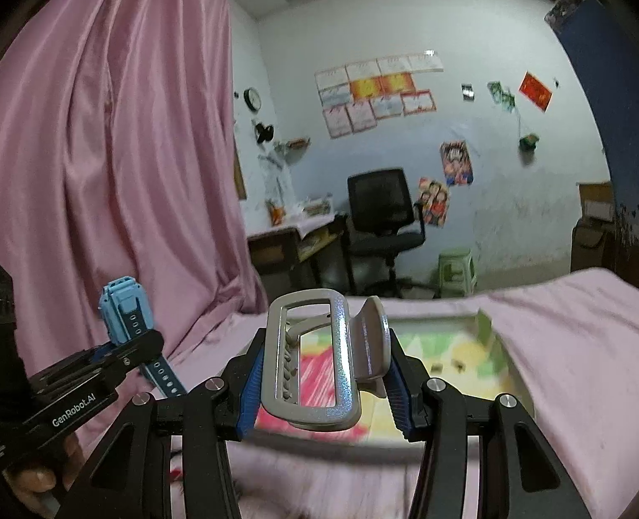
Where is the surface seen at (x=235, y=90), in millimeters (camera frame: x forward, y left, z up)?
(1451, 588, 1189)

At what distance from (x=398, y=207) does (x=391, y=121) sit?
0.759m

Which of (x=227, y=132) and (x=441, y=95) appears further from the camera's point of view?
(x=441, y=95)

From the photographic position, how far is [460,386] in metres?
0.234

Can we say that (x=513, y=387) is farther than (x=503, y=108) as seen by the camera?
No

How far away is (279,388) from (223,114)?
136.1 cm

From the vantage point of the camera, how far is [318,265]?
222.3 centimetres

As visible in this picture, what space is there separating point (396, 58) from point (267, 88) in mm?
1199

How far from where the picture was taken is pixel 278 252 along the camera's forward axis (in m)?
1.054

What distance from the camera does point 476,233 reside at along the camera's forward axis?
181.7 centimetres

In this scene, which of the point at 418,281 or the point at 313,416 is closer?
the point at 313,416

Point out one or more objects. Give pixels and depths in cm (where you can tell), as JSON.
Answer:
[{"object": "shallow tray", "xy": [484, 321], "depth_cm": 30.6}, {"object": "large grey hair clip", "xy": [316, 359], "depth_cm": 35.0}, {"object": "pink bed cover", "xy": [572, 343]}]

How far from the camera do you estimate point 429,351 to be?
320mm

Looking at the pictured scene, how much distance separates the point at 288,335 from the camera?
0.106 meters

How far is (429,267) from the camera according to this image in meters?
1.992

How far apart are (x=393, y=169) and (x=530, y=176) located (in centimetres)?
125.8

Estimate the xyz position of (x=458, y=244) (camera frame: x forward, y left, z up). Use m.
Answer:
(1.883, -1.127, 0.129)

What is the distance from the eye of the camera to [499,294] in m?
0.439
